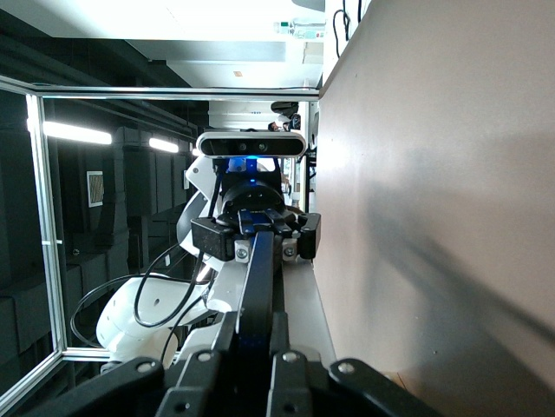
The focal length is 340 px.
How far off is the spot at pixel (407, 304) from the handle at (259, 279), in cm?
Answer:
I'd say 27.3 centimetres.
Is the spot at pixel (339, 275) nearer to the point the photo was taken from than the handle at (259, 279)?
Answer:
No.
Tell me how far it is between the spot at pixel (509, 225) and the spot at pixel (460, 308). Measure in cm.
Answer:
Around 9.0 centimetres, point to point.
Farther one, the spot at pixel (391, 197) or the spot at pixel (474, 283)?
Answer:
Looks like the spot at pixel (391, 197).
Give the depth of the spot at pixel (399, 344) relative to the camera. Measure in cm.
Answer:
The spot at pixel (399, 344) sits about 40.4 centimetres away.
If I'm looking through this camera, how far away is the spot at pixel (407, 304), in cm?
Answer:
Estimated at 38.1 centimetres.
